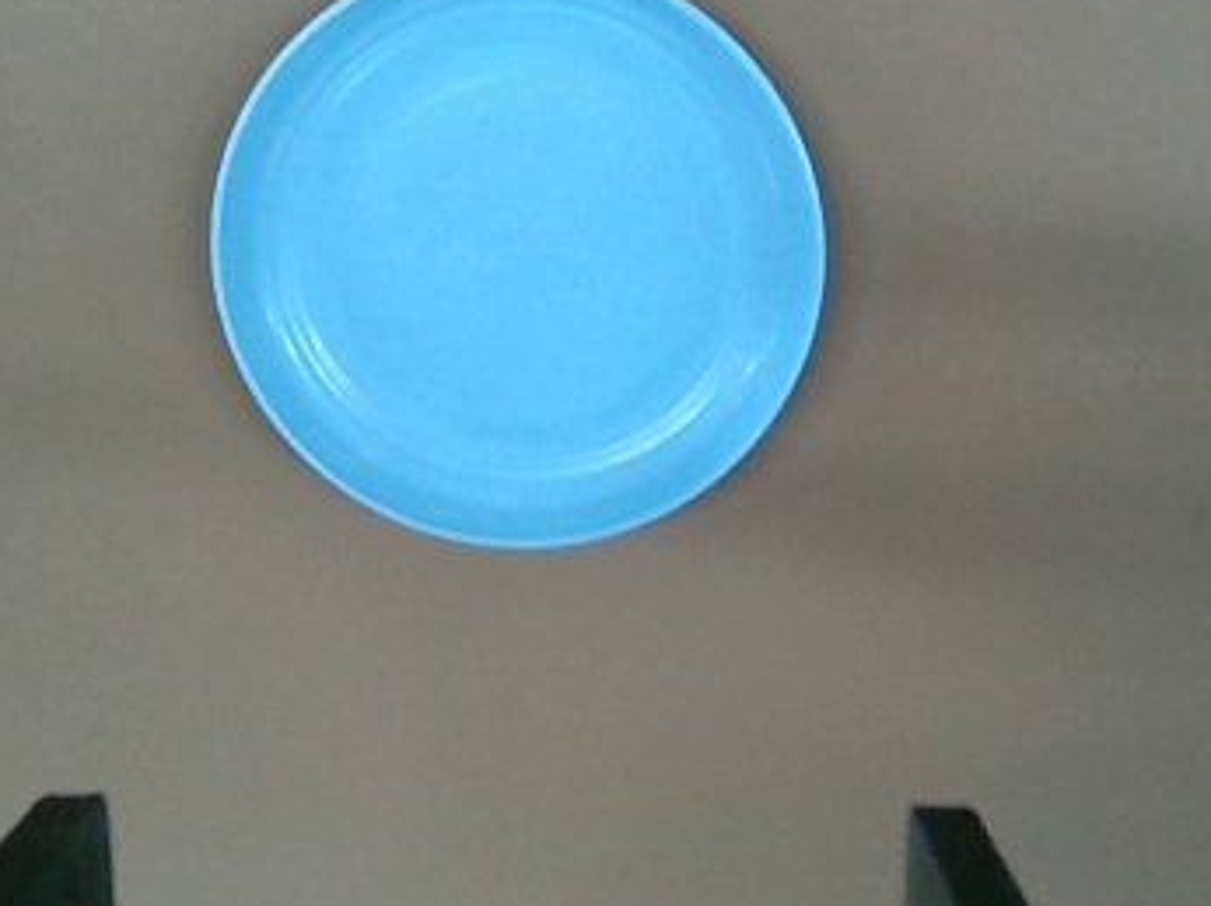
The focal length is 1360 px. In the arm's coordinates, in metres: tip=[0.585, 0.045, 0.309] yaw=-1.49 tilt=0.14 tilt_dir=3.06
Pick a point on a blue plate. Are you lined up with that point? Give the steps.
Blue plate: at (519, 250)
Going straight down, the gripper lands at: (591, 290)
Error right in the image ~ -0.024 m
Error up in the image ~ 0.014 m
Image right, in the arm's axes = (cos(yaw), sin(yaw)) = (cos(-1.49), sin(-1.49)) = (0.081, -0.997)
Image up, in the arm's axes = (-sin(yaw), cos(yaw)) = (0.997, 0.081)
Move = error right * image right + error up * image up = -0.024 * (0.081, -0.997) + 0.014 * (0.997, 0.081) = (0.012, 0.025) m
Goal = tip + move = (0.585, 0.045) + (0.012, 0.025) = (0.597, 0.070) m
Length of the move = sqrt(0.012**2 + 0.025**2) = 0.028 m
Lined up (within 0.02 m)? 0.028 >= 0.02, so no
